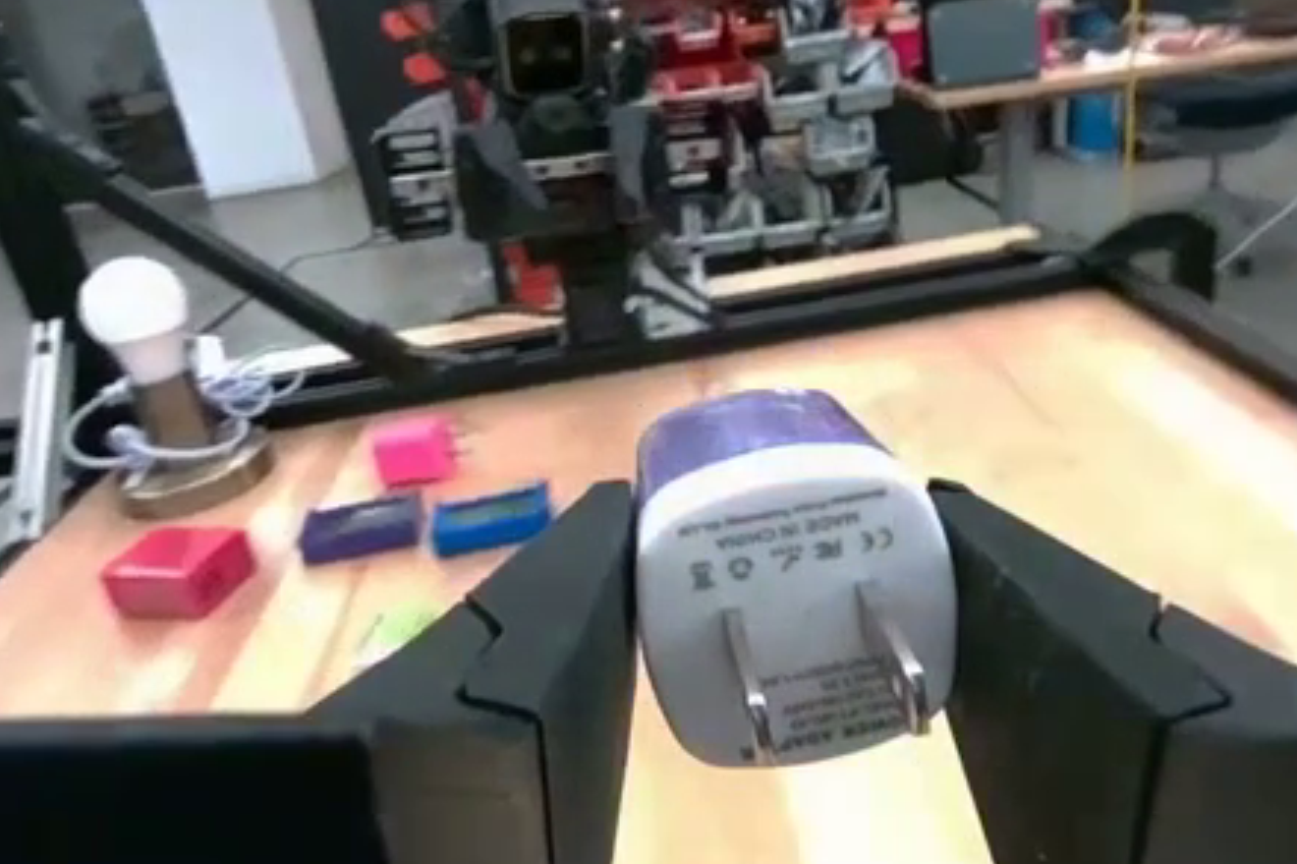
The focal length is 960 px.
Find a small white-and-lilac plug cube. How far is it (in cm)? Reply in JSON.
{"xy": [785, 573], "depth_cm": 8.7}
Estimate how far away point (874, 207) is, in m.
2.331
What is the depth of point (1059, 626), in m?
0.071
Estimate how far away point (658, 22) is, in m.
2.179
